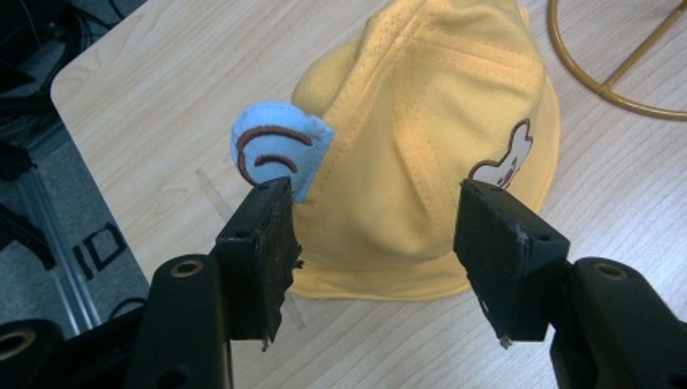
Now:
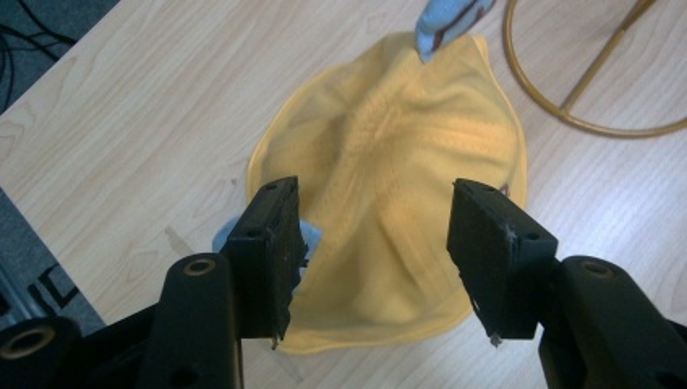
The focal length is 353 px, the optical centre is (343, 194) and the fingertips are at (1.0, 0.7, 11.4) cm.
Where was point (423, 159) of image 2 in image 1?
[444, 84]
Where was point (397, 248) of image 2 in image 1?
[409, 169]
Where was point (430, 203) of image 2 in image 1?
[447, 129]
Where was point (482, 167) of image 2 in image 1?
[503, 96]
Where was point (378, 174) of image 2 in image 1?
[397, 89]
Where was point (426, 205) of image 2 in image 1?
[443, 130]
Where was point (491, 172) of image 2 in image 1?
[513, 102]
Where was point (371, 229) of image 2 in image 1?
[384, 147]
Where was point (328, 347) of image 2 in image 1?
[335, 295]
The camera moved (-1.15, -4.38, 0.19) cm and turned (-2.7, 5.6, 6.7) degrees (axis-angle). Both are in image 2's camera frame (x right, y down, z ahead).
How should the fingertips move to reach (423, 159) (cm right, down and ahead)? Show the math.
Match in image 1: (444, 84)
Lens distortion: small
Corrected for the turn = (444, 84) rotated by (2.7, -5.6, -6.7) degrees = (395, 59)
Disparity in y = 59 - 159 = -100 px
Pixels from centre = 59 - 194 = -135 px
Depth = (focal length × move down - pixels from centre × move ahead) / disparity = (353 × (-4.38) - (-135) × 0.19) / (-100) = (-1546.14 - (-25.65)) / (-100) = -1520.49 / (-100) = 15.2 cm
Right of the camera = (x - centre x) × depth / focal length = (423 - 343) × 15.2 / 353 = 3.4 cm
Down from the camera = (y - centre y) × depth / focal length = (159 - 194) × 15.2 / 353 = -1.5 cm
From the fingertips = (right, down, depth) - fingertips = (3.4, -1.5, 15.2) - (1.0, 0.7, 11.4) = (2.4, -2.2, 3.8) cm
Would closing now pinch that exact spot? no
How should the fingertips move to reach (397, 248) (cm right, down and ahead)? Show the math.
Match in image 1: (409, 169)
Lens distortion: small
Corrected for the turn = (409, 169) rotated by (2.7, -5.6, -6.7) degrees = (370, 147)
Disparity in y = 147 - 248 = -101 px
Pixels from centre = 147 - 194 = -47 px
Depth = (focal length × move down - pixels from centre × move ahead) / disparity = (353 × (-4.38) - (-47) × 0.19) / (-101) = (-1546.14 - (-8.93)) / (-101) = -1537.21 / (-101) = 15.2 cm
Right of the camera = (x - centre x) × depth / focal length = (397 - 343) × 15.2 / 353 = 2.3 cm
Down from the camera = (y - centre y) × depth / focal length = (248 - 194) × 15.2 / 353 = 2.3 cm
From the fingertips = (right, down, depth) - fingertips = (2.3, 2.3, 15.2) - (1.0, 0.7, 11.4) = (1.3, 1.6, 3.8) cm
Would closing now pinch that exact spot? no
